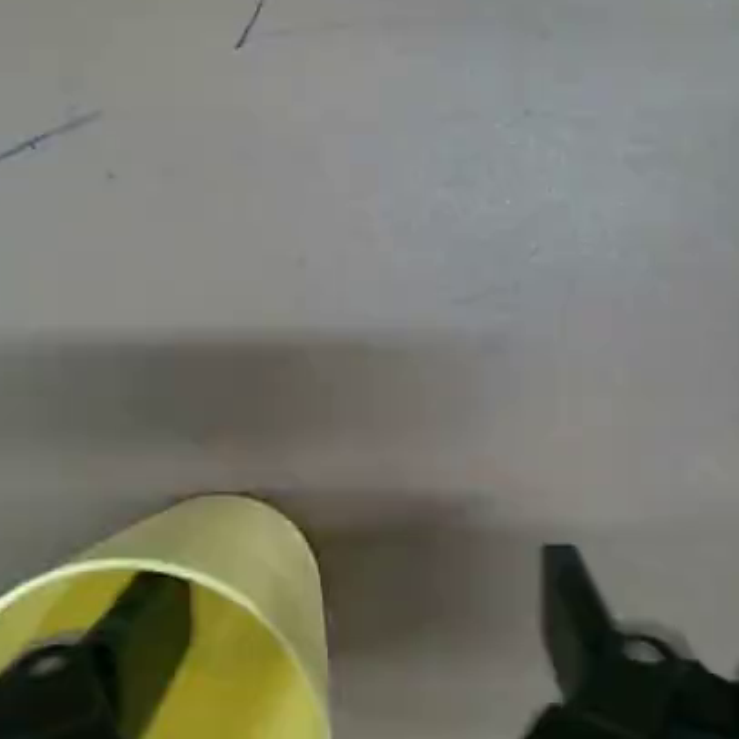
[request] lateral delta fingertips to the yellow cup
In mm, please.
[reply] Left: 33 mm
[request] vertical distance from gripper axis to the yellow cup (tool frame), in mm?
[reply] Down: 44 mm
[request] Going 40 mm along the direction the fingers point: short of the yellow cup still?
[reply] No
